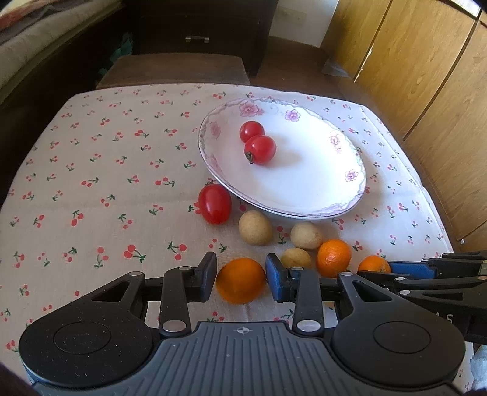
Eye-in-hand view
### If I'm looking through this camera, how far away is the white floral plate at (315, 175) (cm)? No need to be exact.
Looks like 25 cm.

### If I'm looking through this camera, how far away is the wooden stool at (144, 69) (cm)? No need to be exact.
Looks like 34 cm.

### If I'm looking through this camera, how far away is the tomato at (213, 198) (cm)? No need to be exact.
Looks like 19 cm.

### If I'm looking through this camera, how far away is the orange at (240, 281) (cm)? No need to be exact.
Looks like 13 cm.

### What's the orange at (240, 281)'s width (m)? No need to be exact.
Something like 0.03 m.

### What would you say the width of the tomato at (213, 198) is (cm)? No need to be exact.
That'd be about 3 cm.

